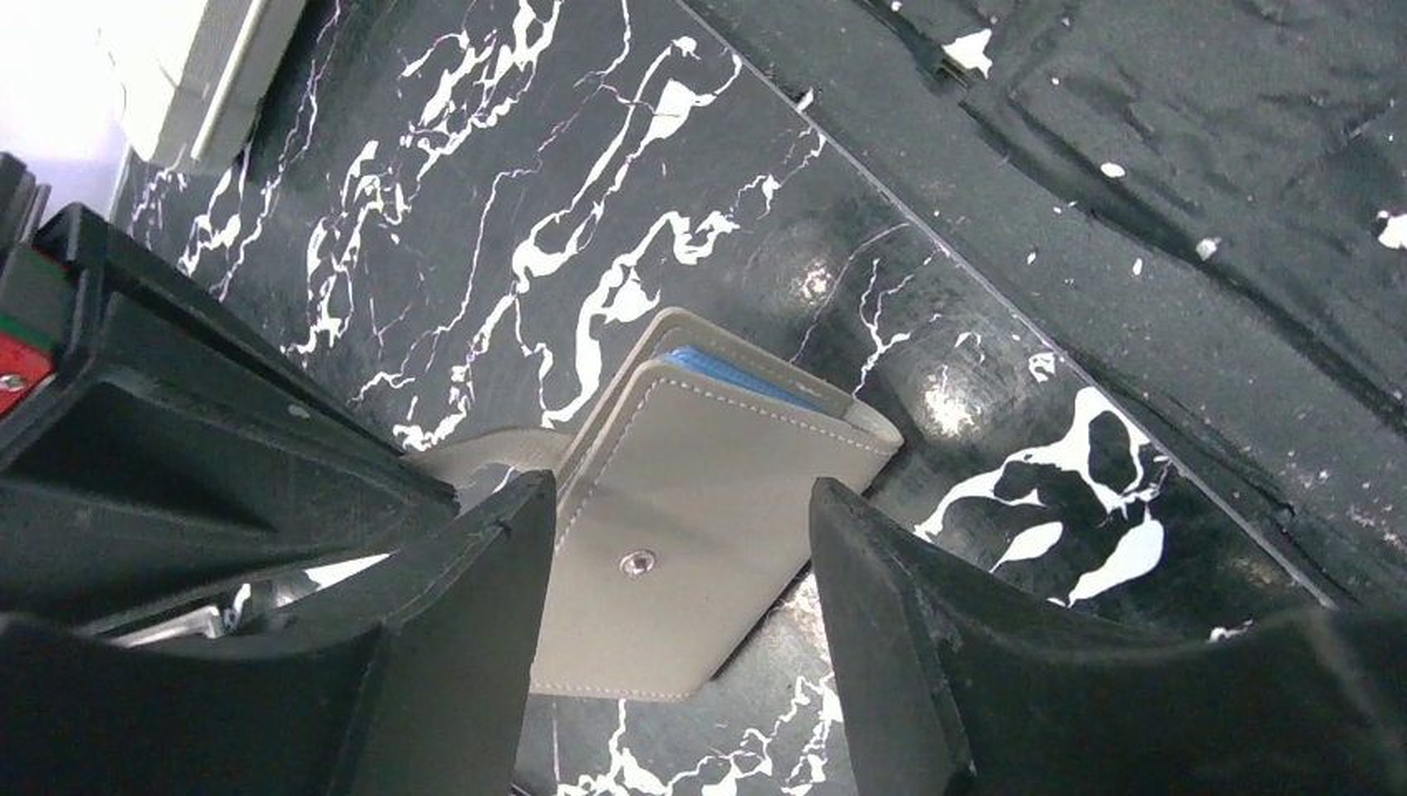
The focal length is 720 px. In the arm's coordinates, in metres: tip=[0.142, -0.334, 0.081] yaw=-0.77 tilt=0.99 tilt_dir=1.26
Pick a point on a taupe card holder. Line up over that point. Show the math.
Taupe card holder: at (691, 463)
Going straight down, the gripper lands at: (726, 479)
Gap right in the image ≈ -0.004 m
Gap up in the image ≈ 0.004 m
Image right, in the arm's axes = (cos(yaw), sin(yaw)) = (cos(-0.77), sin(-0.77)) = (0.718, -0.696)
Image up, in the arm's axes = (-sin(yaw), cos(yaw)) = (0.696, 0.718)
Move = gap right × image right + gap up × image up = -0.004 × (0.718, -0.696) + 0.004 × (0.696, 0.718) = (0.000, 0.006) m
Target = tip + move = (0.142, -0.334) + (0.000, 0.006) = (0.142, -0.328) m
Distance to move = √(0.000² + 0.006²) = 0.006 m
Lined up before moving (within 0.02 m)? 0.006 < 0.02, so yes
